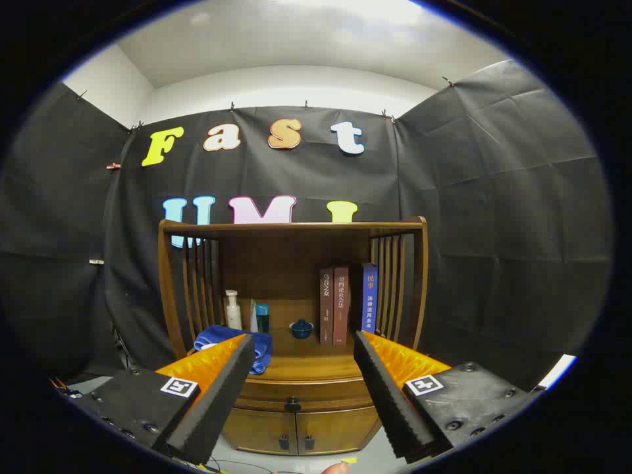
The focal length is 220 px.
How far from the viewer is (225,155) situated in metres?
1.030

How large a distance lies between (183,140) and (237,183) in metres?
0.540

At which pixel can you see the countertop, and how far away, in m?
[305,363], 0.445 m

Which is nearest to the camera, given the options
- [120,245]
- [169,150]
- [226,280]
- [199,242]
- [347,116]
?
[199,242]

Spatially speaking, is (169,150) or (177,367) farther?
(169,150)

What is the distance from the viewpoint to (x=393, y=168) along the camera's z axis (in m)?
1.145

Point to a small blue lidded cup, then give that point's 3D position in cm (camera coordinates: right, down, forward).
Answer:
(301, 328), at (-4.0, 31.2, 58.7)

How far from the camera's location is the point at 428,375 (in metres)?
0.066

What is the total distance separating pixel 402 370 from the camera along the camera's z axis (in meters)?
0.082

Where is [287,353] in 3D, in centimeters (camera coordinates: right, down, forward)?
(-7.3, 35.9, 49.6)

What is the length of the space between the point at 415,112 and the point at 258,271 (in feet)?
4.377

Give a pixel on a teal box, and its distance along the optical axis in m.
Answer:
(261, 317), 0.566 m

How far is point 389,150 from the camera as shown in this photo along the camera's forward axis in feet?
3.804

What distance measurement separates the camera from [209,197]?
0.994 m

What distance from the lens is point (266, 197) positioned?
3.395ft

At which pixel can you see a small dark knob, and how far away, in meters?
(293, 404), 0.346 meters

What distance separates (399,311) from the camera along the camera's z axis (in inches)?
18.54

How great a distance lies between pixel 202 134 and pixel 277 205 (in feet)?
2.363

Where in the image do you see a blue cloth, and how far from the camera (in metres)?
(262, 349), 0.422 metres

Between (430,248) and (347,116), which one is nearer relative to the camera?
(430,248)

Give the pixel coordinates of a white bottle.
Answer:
(233, 311)

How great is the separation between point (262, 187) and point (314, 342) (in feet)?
2.758

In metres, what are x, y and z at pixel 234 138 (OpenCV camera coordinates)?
(-0.457, -0.652, 1.051)
